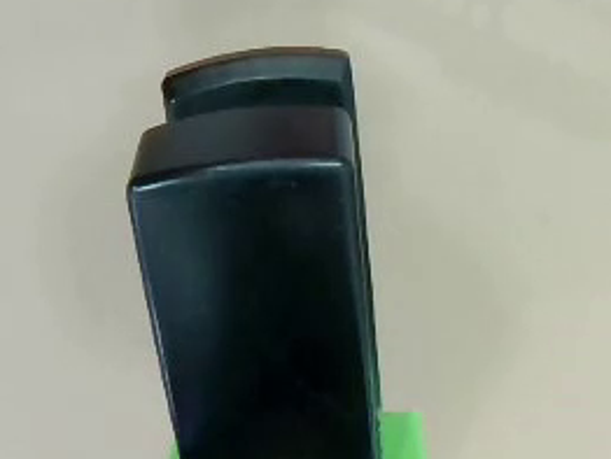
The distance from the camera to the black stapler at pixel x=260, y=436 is 109 mm.
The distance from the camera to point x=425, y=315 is 393 mm.
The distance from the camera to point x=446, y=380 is 402 mm.
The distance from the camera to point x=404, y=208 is 379 mm.
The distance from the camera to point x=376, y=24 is 356 mm.
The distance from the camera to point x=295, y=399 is 106 mm.
